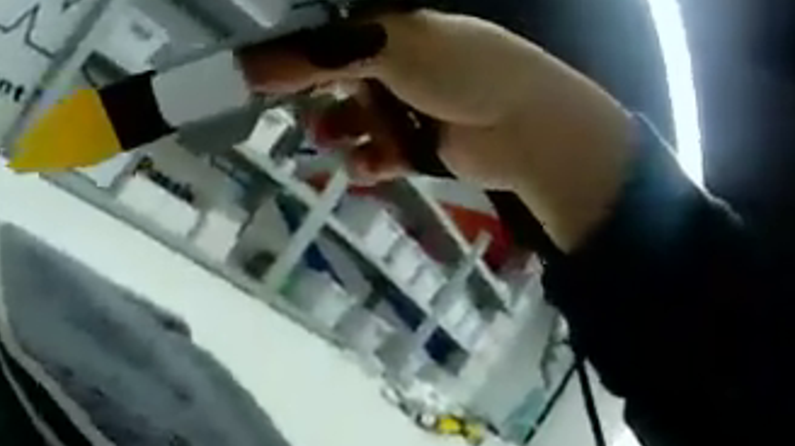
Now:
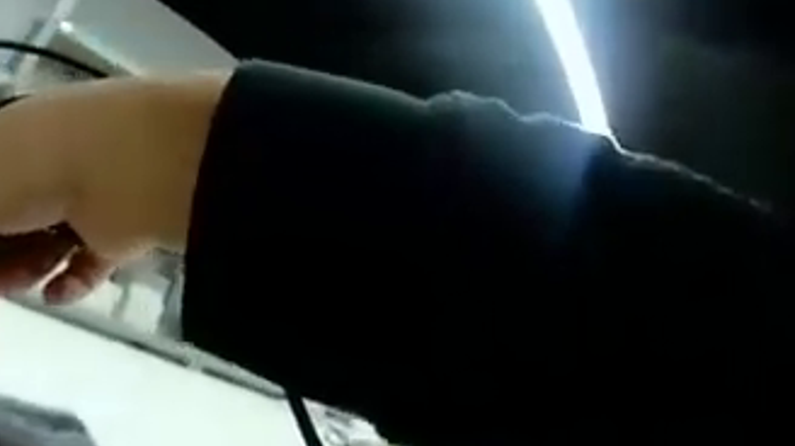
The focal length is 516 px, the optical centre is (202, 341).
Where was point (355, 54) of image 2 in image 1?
hidden
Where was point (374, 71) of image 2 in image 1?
hidden
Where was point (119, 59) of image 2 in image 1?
out of view
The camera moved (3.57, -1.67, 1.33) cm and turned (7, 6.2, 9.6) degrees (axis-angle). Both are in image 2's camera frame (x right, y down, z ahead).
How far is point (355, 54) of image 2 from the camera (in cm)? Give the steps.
In image 1: hidden, so can't triangulate
Estimated depth ≈ 272.6 cm
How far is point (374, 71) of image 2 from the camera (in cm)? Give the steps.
In image 1: hidden, so can't triangulate
Estimated depth ≈ 282.1 cm
